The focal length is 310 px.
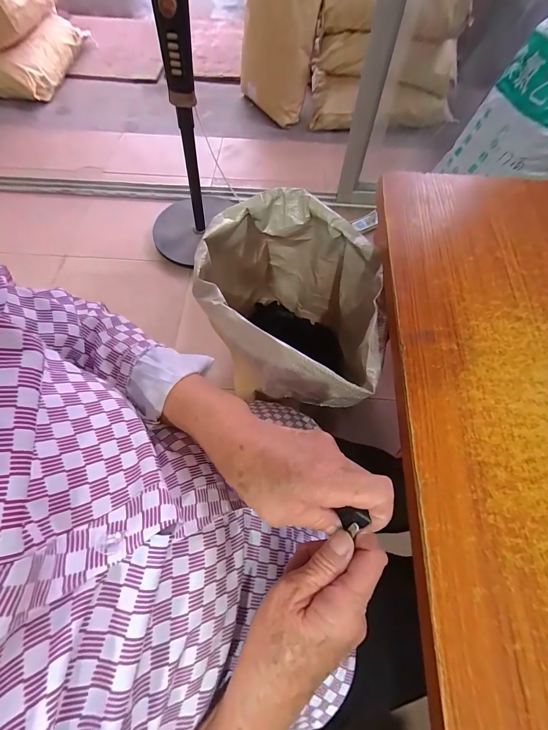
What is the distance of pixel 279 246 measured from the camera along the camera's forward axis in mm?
682

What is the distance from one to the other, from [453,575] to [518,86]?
1.110 m

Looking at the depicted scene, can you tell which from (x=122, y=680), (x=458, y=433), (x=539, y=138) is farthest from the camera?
(x=539, y=138)

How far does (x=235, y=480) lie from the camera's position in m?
0.220

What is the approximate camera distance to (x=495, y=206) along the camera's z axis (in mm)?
469

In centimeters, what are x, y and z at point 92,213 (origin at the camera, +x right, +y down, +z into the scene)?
(-75.9, -63.3, 130.3)

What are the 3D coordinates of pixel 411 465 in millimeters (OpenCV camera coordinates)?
(141, 103, 319)

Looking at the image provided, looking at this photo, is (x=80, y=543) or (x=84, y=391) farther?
(x=84, y=391)

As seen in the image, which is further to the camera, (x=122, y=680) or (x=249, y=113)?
(x=249, y=113)

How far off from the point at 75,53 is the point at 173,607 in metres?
2.672

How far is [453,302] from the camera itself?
1.303ft

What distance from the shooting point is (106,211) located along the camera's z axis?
128.9 cm

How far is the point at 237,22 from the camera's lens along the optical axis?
169.4 cm

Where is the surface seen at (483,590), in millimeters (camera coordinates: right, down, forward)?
(184, 199, 274)

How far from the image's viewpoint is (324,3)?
116.4 cm

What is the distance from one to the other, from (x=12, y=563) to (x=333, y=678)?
1.066ft

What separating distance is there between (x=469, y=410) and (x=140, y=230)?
131.1 cm

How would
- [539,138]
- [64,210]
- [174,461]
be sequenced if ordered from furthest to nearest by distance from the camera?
[64,210] → [539,138] → [174,461]

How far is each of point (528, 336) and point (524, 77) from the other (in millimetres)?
828

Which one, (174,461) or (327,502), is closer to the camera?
(327,502)

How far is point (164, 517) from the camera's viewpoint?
0.616 ft

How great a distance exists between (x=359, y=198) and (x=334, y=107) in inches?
20.59

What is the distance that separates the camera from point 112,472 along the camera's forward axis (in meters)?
0.197
